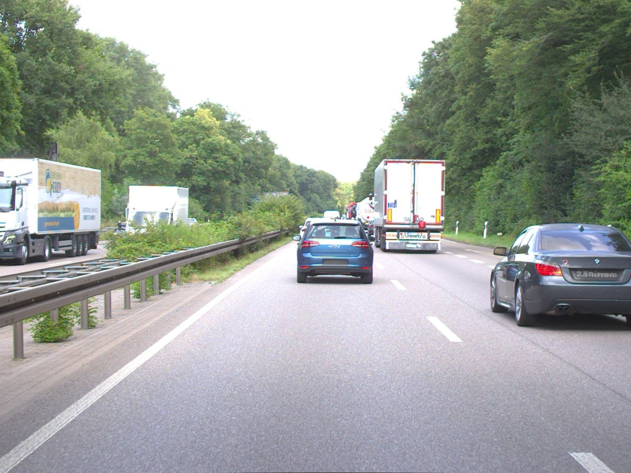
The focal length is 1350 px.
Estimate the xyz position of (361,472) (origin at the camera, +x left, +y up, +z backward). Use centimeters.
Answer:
(-27, -139, -803)

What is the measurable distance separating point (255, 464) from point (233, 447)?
2.18 feet

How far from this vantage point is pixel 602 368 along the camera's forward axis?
13.8 m

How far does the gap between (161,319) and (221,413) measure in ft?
30.7

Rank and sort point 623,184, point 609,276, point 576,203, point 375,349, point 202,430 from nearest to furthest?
point 202,430 < point 375,349 < point 609,276 < point 623,184 < point 576,203

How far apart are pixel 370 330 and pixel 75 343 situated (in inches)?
158

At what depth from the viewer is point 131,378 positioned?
12.6 m

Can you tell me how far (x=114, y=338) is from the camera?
1689cm

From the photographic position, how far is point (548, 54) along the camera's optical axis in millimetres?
63789

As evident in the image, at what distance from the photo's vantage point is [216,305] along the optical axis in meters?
22.4

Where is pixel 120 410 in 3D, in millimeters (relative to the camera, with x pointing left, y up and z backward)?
(1515, -1348, -10526)

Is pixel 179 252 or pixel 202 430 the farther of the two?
pixel 179 252

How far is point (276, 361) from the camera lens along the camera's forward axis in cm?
1420

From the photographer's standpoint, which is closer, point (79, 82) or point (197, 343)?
point (197, 343)

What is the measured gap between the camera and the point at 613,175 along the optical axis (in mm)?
52487

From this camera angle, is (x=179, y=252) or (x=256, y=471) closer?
(x=256, y=471)

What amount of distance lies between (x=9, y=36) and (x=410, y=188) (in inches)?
998

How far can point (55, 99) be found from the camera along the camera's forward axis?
3059 inches

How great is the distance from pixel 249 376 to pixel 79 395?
1.95 m

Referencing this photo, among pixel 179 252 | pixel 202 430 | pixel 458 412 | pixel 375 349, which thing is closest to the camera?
pixel 202 430

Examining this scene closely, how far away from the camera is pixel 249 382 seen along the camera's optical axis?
12489mm

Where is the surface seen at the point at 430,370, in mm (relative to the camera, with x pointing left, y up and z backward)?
(-1144, -1329, -13502)

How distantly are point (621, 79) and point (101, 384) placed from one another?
167 feet
